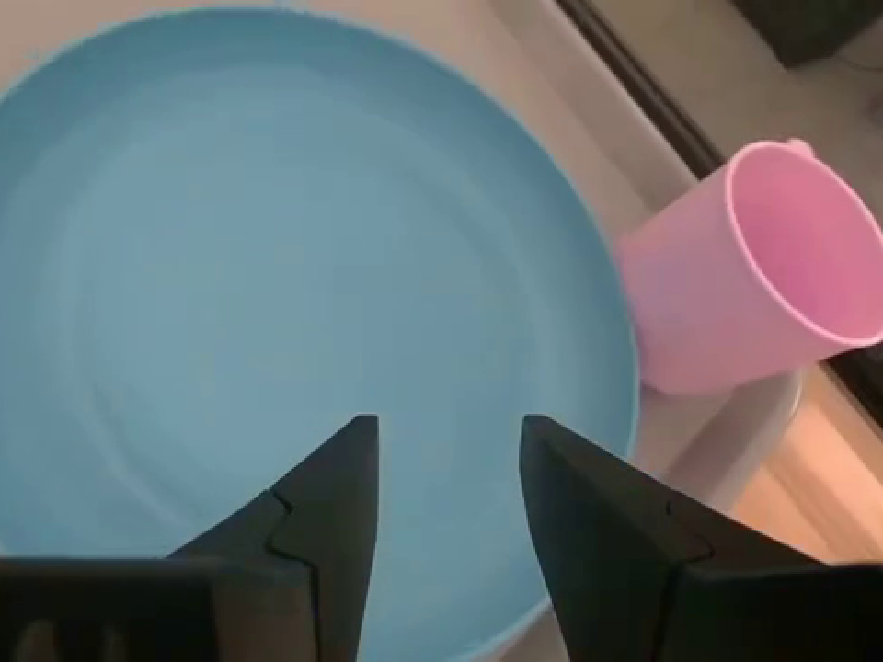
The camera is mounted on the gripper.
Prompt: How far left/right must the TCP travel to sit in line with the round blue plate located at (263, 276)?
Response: 6.2 cm to the left

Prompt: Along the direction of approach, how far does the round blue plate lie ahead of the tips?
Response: 13.2 cm

